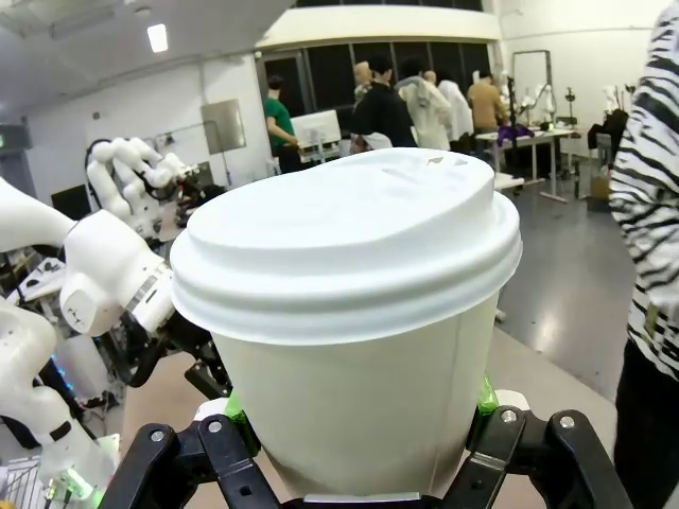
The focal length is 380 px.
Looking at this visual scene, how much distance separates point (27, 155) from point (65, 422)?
6014 millimetres

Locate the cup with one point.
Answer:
(350, 319)

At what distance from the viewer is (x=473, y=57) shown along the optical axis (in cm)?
629.8

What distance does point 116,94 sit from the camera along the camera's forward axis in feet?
16.39

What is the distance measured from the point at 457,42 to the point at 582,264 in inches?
212.01

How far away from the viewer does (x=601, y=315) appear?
2043 mm

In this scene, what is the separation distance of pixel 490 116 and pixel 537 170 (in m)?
1.21

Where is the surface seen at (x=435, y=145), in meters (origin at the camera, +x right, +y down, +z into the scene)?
(0.850, -1.042, 3.236)

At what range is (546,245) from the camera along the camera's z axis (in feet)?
10.14

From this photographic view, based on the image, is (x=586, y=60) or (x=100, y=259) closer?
(x=100, y=259)

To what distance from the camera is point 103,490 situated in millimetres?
643

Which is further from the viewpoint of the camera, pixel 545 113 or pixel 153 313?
pixel 545 113

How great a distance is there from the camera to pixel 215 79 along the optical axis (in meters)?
5.54

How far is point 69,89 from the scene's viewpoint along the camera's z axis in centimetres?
428.0

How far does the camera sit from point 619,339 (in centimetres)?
179.7

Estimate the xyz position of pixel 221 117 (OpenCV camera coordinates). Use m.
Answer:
(-1.898, -2.363, 5.730)

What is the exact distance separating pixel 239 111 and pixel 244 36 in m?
1.39
